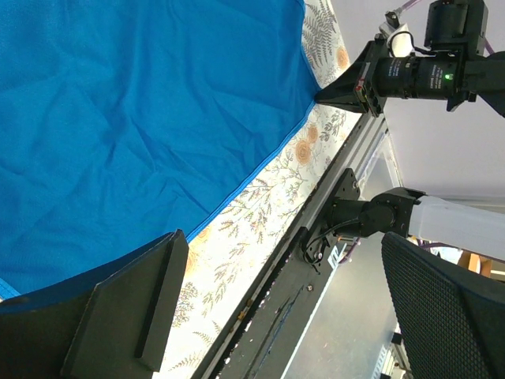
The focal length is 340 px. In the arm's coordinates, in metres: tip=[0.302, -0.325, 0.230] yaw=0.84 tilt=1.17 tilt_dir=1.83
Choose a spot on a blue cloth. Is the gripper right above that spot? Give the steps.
Blue cloth: at (130, 102)
Going straight down, the gripper lands at: (78, 216)
Gap right in the image ≈ 0.042 m
Gap up in the image ≈ 0.103 m
Image right, in the arm's axes = (cos(yaw), sin(yaw)) = (cos(0.84), sin(0.84)) = (0.667, 0.745)
Image up, in the arm's axes = (-sin(yaw), cos(yaw)) = (-0.745, 0.667)
Move = gap right * image right + gap up * image up = 0.042 * (0.667, 0.745) + 0.103 * (-0.745, 0.667) = (-0.049, 0.100) m
Goal = tip + move = (0.302, -0.325) + (-0.049, 0.100) = (0.253, -0.225) m
Length of the move = sqrt((-0.049)^2 + 0.100^2) = 0.111 m
Lined up (within 0.02 m)? 0.111 >= 0.02, so no
